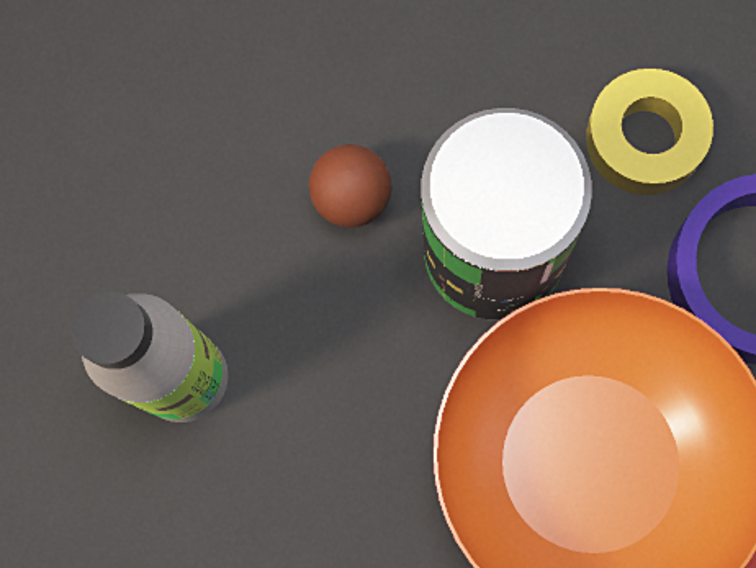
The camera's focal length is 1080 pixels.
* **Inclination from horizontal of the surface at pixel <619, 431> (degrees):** 0
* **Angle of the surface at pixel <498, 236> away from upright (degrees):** 90
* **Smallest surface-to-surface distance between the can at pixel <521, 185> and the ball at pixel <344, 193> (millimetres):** 23
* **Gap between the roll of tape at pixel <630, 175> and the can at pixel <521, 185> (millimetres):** 35
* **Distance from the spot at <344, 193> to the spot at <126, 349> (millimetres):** 152
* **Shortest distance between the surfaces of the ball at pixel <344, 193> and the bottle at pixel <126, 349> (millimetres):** 85
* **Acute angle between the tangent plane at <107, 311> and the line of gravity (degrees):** 90
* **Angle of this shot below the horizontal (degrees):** 76
